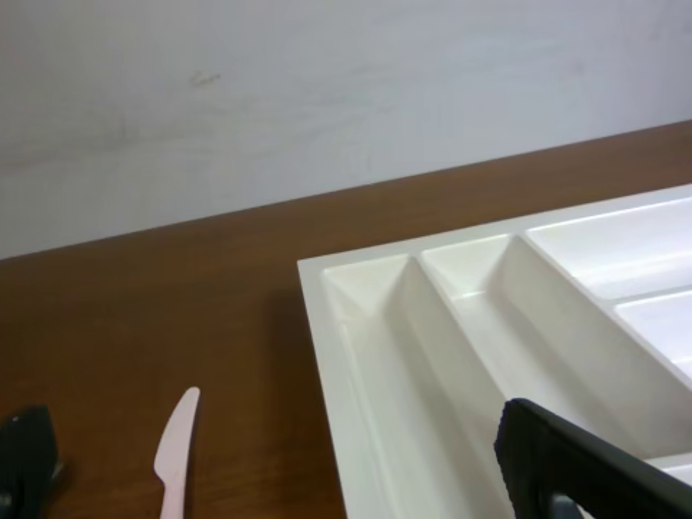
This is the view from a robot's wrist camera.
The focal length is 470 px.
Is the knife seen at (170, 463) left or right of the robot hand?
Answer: left
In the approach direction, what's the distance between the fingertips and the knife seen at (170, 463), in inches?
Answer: approximately 5.5 inches
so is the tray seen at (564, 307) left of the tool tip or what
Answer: no
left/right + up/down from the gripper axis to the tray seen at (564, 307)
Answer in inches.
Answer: right: 7.5 inches; down: 3.7 inches
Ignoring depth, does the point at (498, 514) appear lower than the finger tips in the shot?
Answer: yes
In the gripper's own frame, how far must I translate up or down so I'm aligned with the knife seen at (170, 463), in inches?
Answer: down: 6.9 inches
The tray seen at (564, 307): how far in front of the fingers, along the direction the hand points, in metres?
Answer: approximately 0.196 metres
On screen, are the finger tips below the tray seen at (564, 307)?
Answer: yes
